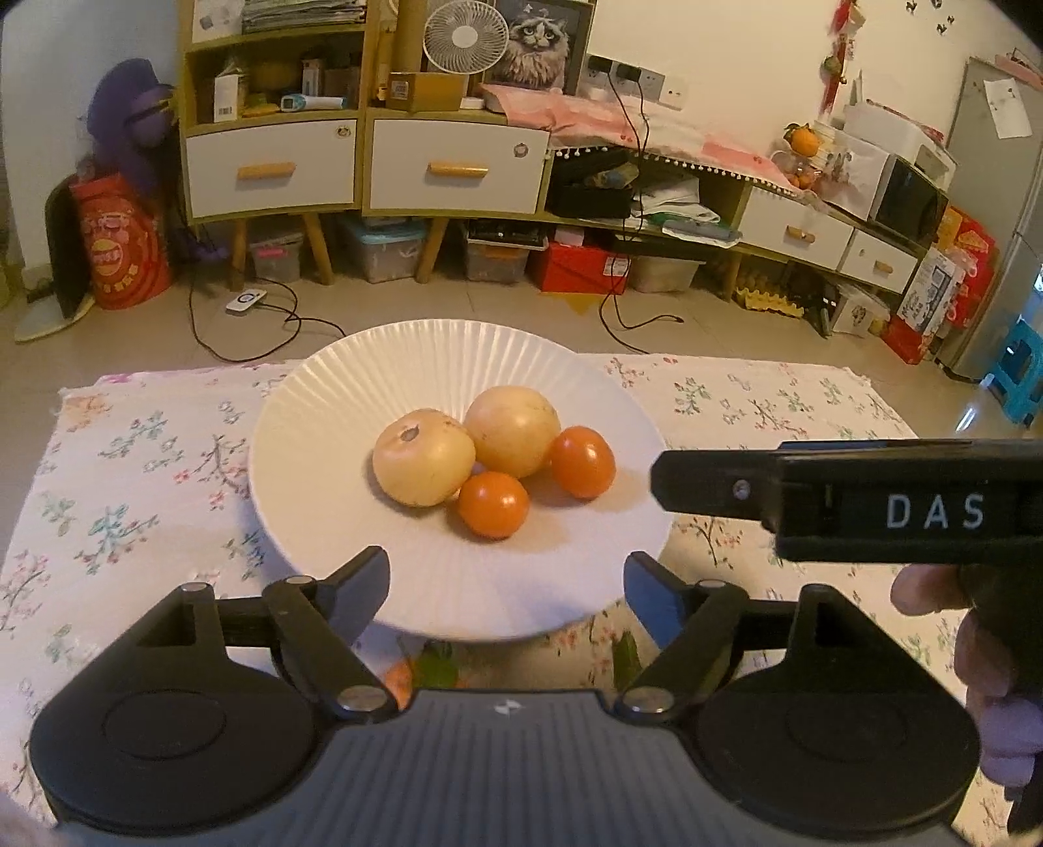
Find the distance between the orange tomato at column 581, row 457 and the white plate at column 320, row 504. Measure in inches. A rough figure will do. 5 in
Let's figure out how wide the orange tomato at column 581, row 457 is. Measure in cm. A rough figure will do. 4 cm
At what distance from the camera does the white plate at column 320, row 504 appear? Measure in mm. 209 mm
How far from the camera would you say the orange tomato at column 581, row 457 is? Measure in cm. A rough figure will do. 23 cm
